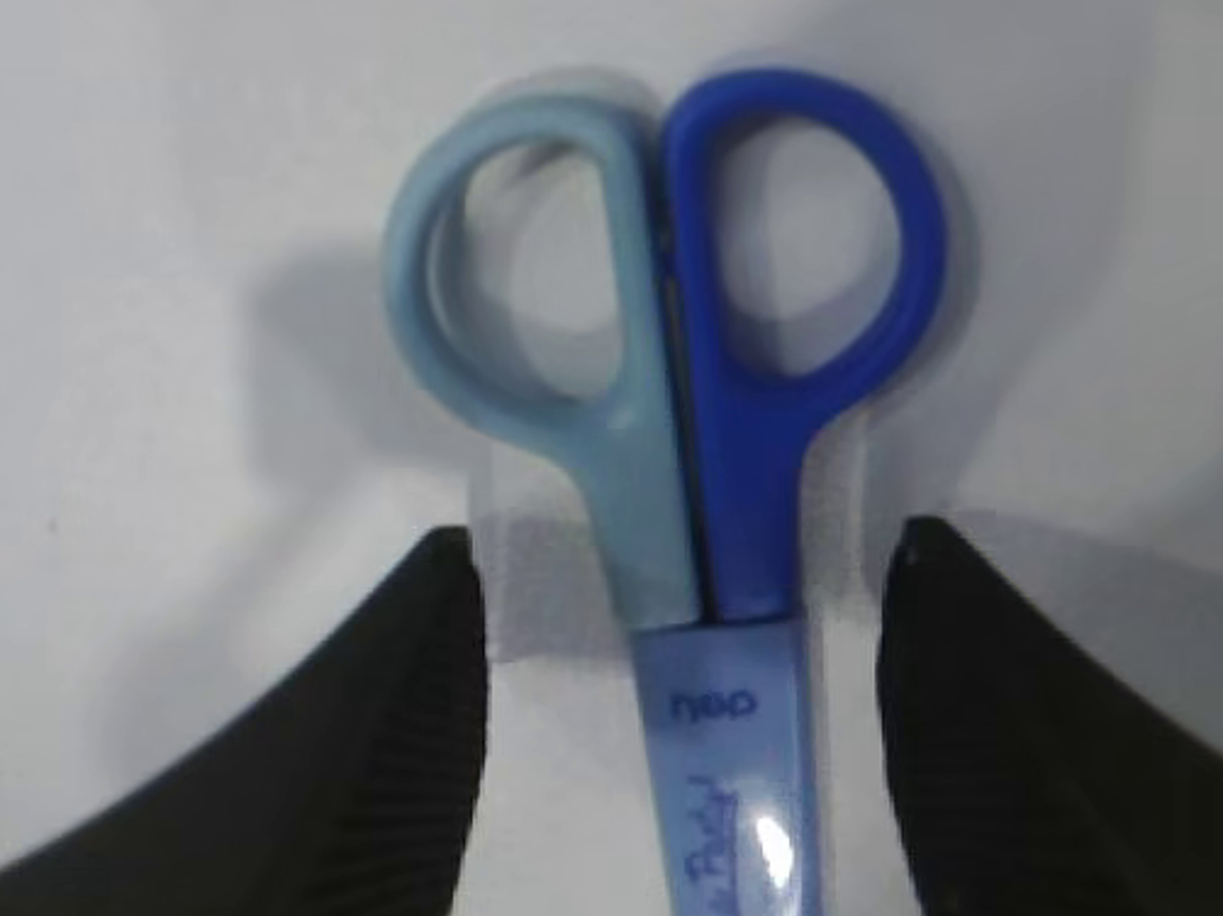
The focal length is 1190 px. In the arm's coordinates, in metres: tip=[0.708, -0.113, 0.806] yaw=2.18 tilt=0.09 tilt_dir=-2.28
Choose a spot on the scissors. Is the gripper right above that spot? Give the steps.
Scissors: pixel (722, 500)
Where the gripper would land: (678, 555)
Offset right in the picture: about 0.005 m
Offset up in the picture: about 0.007 m
Picture right, in the arm's axes = (cos(yaw), sin(yaw)) = (cos(2.18), sin(2.18)) = (-0.572, 0.820)
Picture up, in the arm's axes = (-sin(yaw), cos(yaw)) = (-0.820, -0.572)
Move = offset right * picture right + offset up * picture up = 0.005 * (-0.572, 0.820) + 0.007 * (-0.820, -0.572) = (-0.009, 0.000) m
Target = tip + move = (0.708, -0.113) + (-0.009, 0.000) = (0.699, -0.113) m
Distance to move = sqrt((-0.009)^2 + 0.000^2) = 0.009 m
Lined up (within 0.02 m)? 0.009 < 0.02, so yes
